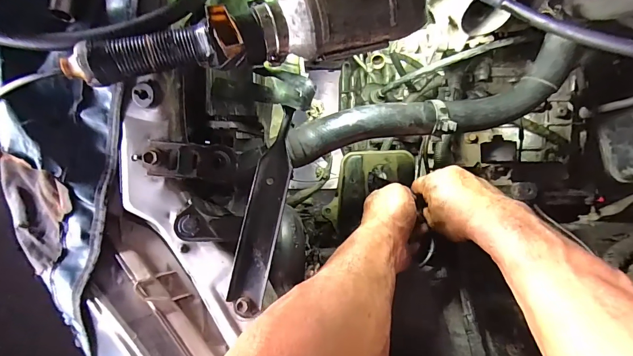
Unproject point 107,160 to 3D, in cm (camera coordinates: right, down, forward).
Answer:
(-19.3, -1.6, 32.4)

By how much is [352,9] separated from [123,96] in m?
0.211

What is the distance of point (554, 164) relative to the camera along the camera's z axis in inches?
22.28

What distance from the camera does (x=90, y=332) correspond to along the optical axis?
1.092 feet

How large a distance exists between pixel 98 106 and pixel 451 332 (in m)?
0.513

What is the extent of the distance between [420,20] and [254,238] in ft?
0.815

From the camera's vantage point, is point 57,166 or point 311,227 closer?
point 57,166

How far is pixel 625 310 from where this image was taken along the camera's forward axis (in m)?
0.248

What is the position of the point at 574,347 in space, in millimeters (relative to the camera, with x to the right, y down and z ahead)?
(192, 126, 263)

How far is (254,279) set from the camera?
12.04 inches

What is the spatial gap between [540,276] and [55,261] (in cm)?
43.8

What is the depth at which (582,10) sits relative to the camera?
0.399 metres

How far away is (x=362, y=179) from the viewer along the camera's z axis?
1.664 ft

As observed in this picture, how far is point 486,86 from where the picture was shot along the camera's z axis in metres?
0.591

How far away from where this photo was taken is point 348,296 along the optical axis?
10.39 inches

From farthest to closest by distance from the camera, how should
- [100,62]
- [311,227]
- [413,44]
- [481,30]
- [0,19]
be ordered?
[311,227]
[413,44]
[481,30]
[0,19]
[100,62]

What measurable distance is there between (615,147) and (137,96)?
585 millimetres

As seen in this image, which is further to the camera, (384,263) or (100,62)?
(384,263)

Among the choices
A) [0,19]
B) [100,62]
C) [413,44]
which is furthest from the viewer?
[413,44]

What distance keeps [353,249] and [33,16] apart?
35.6 centimetres

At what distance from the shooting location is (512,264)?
326 mm

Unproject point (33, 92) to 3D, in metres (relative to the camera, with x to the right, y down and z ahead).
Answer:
(-0.239, -0.072, 0.298)

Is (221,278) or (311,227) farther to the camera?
(311,227)
